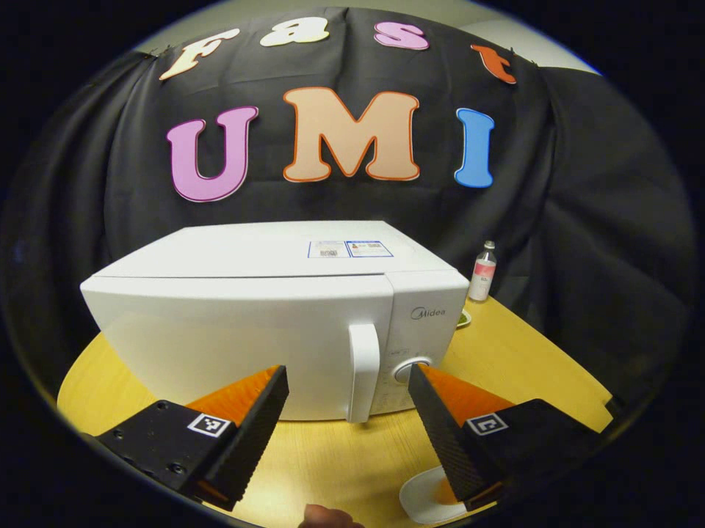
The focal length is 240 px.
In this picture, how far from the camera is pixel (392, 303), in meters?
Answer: 0.167 m
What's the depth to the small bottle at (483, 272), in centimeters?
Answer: 52.8 cm
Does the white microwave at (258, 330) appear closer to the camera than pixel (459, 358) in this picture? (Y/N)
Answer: Y
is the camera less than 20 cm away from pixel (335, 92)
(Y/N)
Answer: N
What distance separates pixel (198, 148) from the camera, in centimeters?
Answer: 45.9 cm
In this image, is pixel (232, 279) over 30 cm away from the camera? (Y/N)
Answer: N
